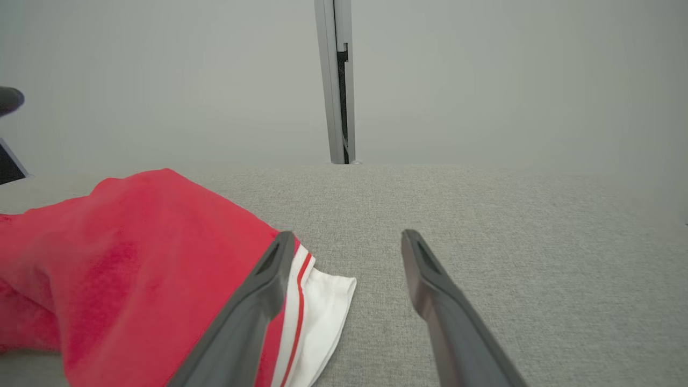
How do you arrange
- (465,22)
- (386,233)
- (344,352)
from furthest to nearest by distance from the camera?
(465,22) > (386,233) > (344,352)

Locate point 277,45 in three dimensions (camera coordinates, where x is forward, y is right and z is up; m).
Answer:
(0.552, -0.142, 0.355)

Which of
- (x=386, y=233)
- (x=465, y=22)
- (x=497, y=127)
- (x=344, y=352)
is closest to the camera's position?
(x=344, y=352)

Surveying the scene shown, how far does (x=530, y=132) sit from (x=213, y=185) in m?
0.659

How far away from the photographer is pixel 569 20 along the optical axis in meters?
0.470

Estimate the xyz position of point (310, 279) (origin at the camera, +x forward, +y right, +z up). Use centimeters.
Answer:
(19.8, -2.6, -4.9)

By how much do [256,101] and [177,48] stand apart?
7.65 inches

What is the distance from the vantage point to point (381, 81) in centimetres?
57.7

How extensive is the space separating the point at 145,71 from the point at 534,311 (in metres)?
0.822

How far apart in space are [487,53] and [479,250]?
49.1 centimetres

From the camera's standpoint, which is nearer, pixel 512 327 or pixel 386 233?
pixel 512 327

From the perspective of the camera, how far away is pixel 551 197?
0.969 feet

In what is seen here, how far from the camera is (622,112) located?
21.25 inches

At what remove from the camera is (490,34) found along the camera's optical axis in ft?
1.646

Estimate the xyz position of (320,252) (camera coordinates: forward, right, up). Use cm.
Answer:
(22.7, -2.1, -3.3)

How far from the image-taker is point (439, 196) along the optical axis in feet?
0.974

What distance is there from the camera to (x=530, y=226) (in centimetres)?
25.0

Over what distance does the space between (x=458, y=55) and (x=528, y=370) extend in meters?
0.573

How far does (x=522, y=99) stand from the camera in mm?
558

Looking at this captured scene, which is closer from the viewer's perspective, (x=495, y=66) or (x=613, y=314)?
(x=613, y=314)

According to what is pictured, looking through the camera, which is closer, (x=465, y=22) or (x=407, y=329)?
(x=407, y=329)

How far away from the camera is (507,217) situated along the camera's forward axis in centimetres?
26.2

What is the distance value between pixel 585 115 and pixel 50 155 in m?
1.400
